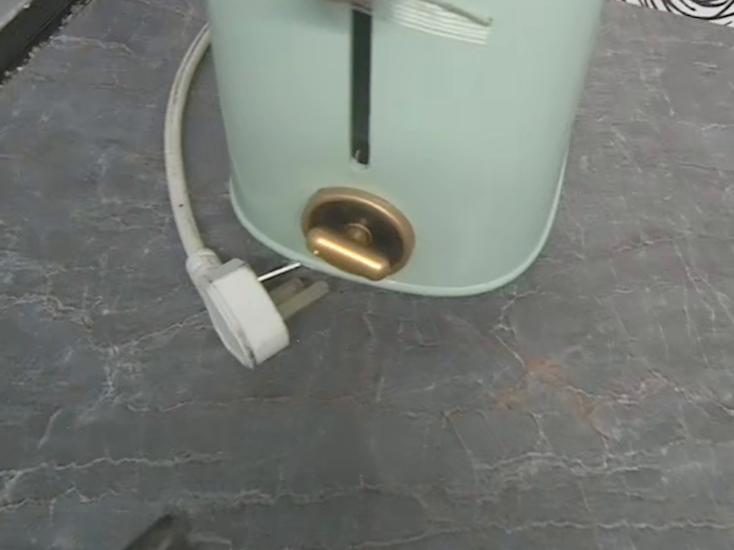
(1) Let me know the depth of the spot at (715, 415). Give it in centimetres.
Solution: It's 25 cm away.
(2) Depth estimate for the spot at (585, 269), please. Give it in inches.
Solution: Somewhere near 12 in.
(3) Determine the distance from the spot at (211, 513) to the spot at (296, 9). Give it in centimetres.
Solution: I'd say 15 cm.
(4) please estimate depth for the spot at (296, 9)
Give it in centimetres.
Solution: I'd estimate 19 cm.
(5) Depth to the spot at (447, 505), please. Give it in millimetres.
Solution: Estimated at 239 mm.
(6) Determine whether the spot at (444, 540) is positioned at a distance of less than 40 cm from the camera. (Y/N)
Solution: Y
